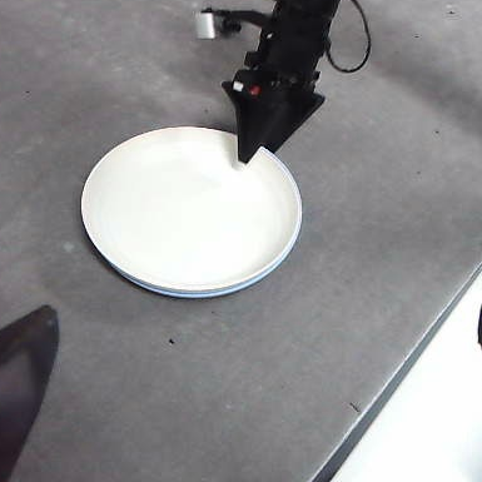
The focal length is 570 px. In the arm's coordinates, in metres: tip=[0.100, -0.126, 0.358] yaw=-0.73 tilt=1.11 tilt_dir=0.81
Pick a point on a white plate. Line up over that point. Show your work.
White plate: pixel (190, 222)
Spot straight below the gripper: below the image
Offset right in the image ≈ -0.062 m
Offset up in the image ≈ 0.287 m
Image right, in the arm's axes = (cos(yaw), sin(yaw)) = (cos(-0.73), sin(-0.73)) = (0.745, -0.667)
Image up, in the arm's axes = (-sin(yaw), cos(yaw)) = (0.667, 0.745)
Move = offset right * image right + offset up * image up = -0.062 * (0.745, -0.667) + 0.287 * (0.667, 0.745) = (0.145, 0.255) m
Target = tip + move = (0.100, -0.126) + (0.145, 0.255) = (0.245, 0.129) m
Length of the move = sqrt(0.145^2 + 0.255^2) = 0.293 m
Lined up before the move (within 0.02 m)? 0.293 >= 0.02, so no
